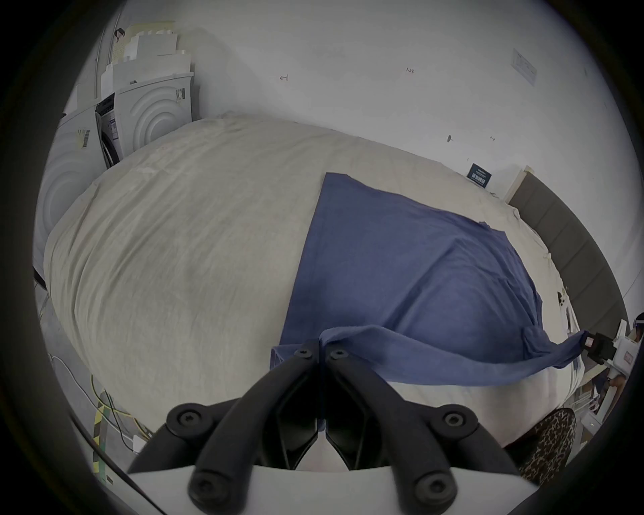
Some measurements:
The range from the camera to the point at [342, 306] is 21.6 cm.
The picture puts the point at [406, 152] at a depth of 83.8 cm.
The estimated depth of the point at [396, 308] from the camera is 22.8 cm.
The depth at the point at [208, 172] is 35.4 cm.
